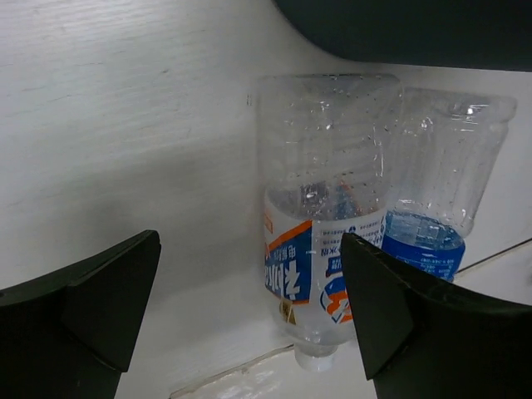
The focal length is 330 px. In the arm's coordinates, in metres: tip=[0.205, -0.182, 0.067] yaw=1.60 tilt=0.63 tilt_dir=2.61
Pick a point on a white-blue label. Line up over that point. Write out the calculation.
White-blue label: at (320, 224)
Where the gripper would land: (215, 196)
Gap right in the picture ~ 0.042 m
Gap up in the picture ~ -0.001 m
Picture right, in the arm's axes = (cos(yaw), sin(yaw)) = (cos(1.60), sin(1.60)) = (-0.029, 1.000)
Picture up, in the arm's axes = (-sin(yaw), cos(yaw)) = (-1.000, -0.029)
Move = gap right * picture right + gap up * picture up = 0.042 * (-0.029, 1.000) + (-0.001) * (-1.000, -0.029) = (0.000, 0.042) m
Target = tip + move = (0.205, -0.182) + (0.000, 0.042) = (0.205, -0.140) m
Distance to move = sqrt(0.000**2 + 0.042**2) = 0.042 m
Lined up to begin with (within 0.02 m)? 0.042 >= 0.02, so no
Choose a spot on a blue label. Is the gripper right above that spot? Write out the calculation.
Blue label: at (423, 246)
Where the gripper would land: (215, 196)
Gap right in the picture ~ 0.125 m
Gap up in the picture ~ -0.034 m
Picture right, in the arm's axes = (cos(yaw), sin(yaw)) = (cos(1.60), sin(1.60)) = (-0.029, 1.000)
Picture up, in the arm's axes = (-sin(yaw), cos(yaw)) = (-1.000, -0.029)
Move = gap right * picture right + gap up * picture up = 0.125 * (-0.029, 1.000) + (-0.034) * (-1.000, -0.029) = (0.030, 0.126) m
Target = tip + move = (0.205, -0.182) + (0.030, 0.126) = (0.235, -0.056) m
Distance to move = sqrt(0.030**2 + 0.126**2) = 0.130 m
Lined up (within 0.02 m)? 0.130 >= 0.02, so no
